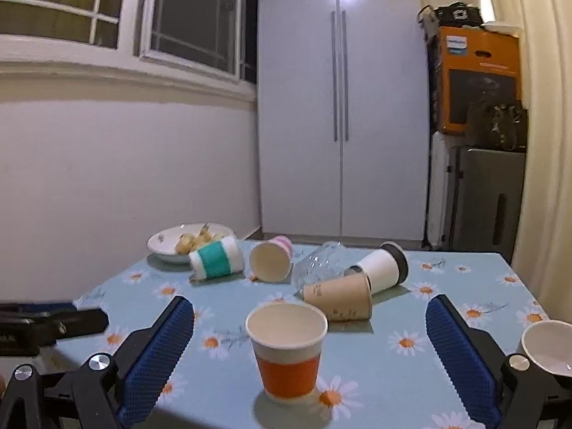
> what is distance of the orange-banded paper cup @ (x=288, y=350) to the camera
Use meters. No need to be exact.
about 0.24 m
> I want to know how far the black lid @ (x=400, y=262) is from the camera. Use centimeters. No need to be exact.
about 48 cm
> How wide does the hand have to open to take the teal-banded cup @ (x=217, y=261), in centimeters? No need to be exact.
about 7 cm
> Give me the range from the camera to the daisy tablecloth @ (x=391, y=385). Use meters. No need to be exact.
about 0.29 m
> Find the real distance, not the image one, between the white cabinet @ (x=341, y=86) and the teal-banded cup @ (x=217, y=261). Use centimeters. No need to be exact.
about 142 cm
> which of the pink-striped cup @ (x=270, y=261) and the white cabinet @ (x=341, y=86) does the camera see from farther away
the white cabinet
